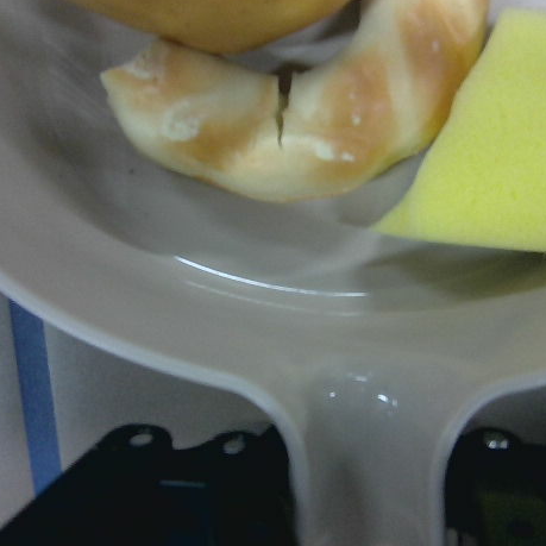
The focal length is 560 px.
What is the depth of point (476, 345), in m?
0.14
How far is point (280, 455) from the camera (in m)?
0.11
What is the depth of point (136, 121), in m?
0.14
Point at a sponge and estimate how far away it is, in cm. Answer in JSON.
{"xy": [522, 171], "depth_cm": 13.7}
